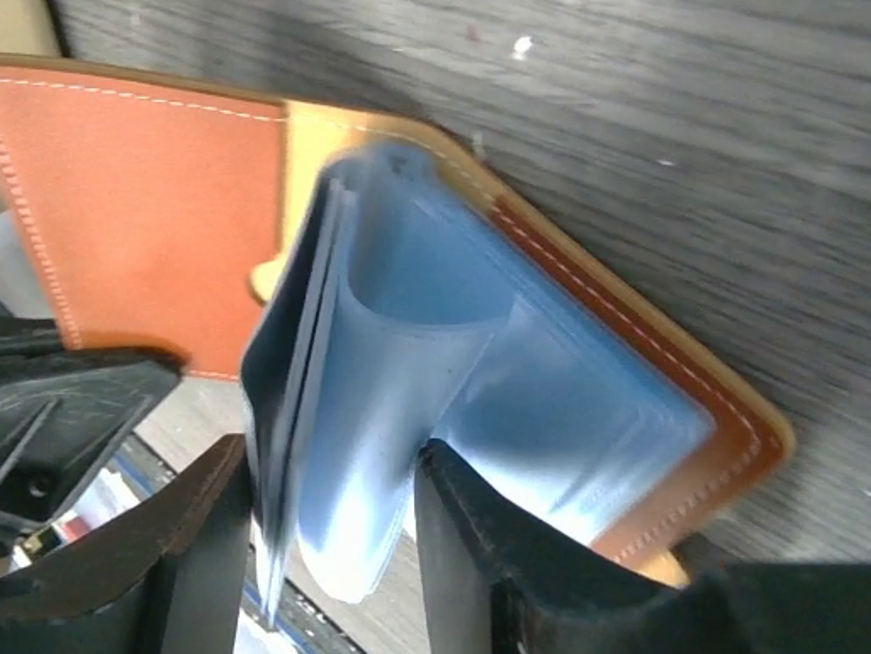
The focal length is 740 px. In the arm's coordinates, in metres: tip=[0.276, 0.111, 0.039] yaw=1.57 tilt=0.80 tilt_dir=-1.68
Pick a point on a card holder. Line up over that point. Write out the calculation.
Card holder: at (445, 345)
Spot straight below the gripper: (329, 451)
Offset right in the picture: about 0.018 m
Offset up in the picture: about 0.036 m
Picture right, in the arm's axes = (cos(yaw), sin(yaw)) = (cos(1.57), sin(1.57)) = (0.001, 1.000)
Picture up, in the arm's axes = (-sin(yaw), cos(yaw)) = (-1.000, 0.001)
Move = offset right * picture right + offset up * picture up = 0.018 * (0.001, 1.000) + 0.036 * (-1.000, 0.001) = (-0.036, 0.018) m
Target = tip + move = (0.276, 0.111) + (-0.036, 0.018) = (0.240, 0.129) m
Length of the move = sqrt((-0.036)^2 + 0.018^2) = 0.040 m
Lined up before moving (within 0.02 m)? 0.040 >= 0.02, so no
